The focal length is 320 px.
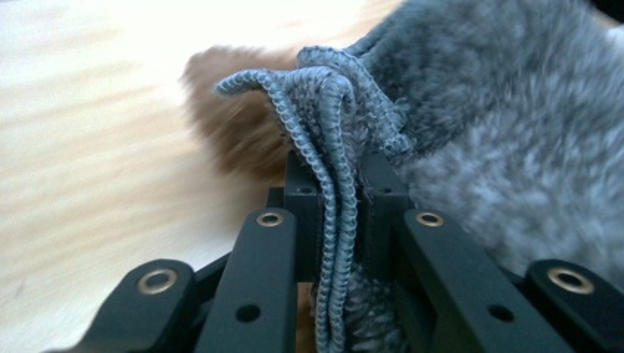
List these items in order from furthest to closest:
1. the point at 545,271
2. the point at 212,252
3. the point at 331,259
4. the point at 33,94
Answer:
1. the point at 33,94
2. the point at 212,252
3. the point at 331,259
4. the point at 545,271

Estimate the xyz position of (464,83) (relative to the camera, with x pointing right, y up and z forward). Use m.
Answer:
(0.067, 0.041, 0.141)

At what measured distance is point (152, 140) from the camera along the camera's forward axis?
232mm

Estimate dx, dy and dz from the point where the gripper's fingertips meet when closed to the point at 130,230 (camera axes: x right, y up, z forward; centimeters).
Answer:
(-11.6, -3.7, 8.7)

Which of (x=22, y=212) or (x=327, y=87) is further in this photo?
(x=22, y=212)

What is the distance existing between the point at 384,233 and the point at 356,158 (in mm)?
26

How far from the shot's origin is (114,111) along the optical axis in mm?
244

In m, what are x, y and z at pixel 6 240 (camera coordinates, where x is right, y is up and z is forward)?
(-0.177, -0.037, 0.184)

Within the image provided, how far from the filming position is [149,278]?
0.201 ft

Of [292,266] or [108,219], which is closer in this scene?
[292,266]

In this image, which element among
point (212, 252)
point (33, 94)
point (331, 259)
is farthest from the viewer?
point (33, 94)

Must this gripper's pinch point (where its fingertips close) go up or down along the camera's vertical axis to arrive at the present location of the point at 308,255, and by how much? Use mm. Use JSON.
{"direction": "down", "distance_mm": 26}

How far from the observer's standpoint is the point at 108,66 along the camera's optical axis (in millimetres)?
269

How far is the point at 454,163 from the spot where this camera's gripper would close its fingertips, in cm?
7.3

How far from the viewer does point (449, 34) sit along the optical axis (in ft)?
0.441

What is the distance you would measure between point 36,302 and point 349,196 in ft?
0.611

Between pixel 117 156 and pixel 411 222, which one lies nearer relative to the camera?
pixel 411 222

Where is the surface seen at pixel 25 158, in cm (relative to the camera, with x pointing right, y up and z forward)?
(-19.3, 1.3, 21.4)

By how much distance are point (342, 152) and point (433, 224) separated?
0.031m

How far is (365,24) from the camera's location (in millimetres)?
343

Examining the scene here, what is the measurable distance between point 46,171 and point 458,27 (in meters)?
0.257

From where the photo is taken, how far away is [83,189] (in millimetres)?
206

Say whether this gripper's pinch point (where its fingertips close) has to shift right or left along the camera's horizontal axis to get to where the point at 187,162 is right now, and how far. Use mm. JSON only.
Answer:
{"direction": "left", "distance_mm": 92}

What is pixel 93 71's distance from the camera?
264 millimetres

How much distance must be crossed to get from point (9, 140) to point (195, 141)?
0.408ft

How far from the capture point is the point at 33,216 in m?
0.193

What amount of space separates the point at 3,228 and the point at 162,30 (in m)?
0.210
